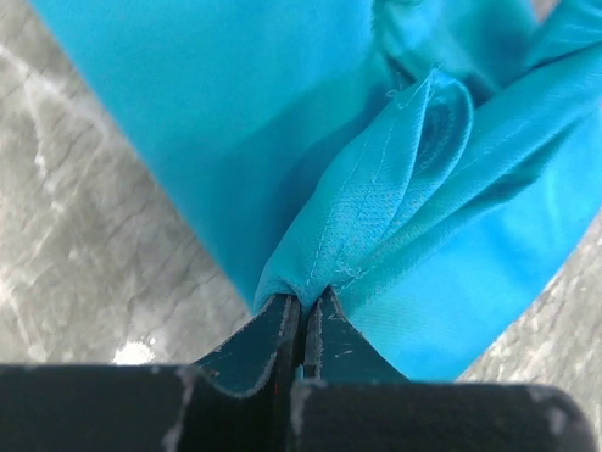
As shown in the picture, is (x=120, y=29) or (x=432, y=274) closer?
(x=120, y=29)

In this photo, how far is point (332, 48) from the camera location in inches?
7.78

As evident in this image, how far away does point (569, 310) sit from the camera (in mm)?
310

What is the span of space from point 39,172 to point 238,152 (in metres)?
0.070

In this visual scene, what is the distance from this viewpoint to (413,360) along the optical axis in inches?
9.00

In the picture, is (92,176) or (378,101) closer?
(92,176)

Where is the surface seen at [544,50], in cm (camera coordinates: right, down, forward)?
(9.2, -6.7, 17.5)

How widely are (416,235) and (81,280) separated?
123 mm

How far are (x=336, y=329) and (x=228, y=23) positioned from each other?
5.22 inches

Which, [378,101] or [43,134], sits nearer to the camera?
[43,134]

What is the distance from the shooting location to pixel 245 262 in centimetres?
19.9

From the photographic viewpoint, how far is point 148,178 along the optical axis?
7.29 inches

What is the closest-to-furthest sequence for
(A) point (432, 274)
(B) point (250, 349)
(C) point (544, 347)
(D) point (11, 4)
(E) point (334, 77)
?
(B) point (250, 349) < (D) point (11, 4) < (E) point (334, 77) < (A) point (432, 274) < (C) point (544, 347)

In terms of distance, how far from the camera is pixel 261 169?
0.639 feet

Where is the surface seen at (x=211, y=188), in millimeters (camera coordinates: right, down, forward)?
(-35, -15, 190)

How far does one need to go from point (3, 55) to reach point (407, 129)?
0.134 meters

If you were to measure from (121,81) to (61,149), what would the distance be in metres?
0.032

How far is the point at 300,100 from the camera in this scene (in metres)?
0.197

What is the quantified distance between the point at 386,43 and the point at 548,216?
132 millimetres

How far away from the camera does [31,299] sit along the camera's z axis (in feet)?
0.566

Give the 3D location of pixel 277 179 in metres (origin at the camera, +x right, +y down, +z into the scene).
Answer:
(-0.010, -0.019, 0.197)

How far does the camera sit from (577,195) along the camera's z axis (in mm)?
262

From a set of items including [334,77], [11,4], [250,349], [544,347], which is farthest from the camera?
[544,347]
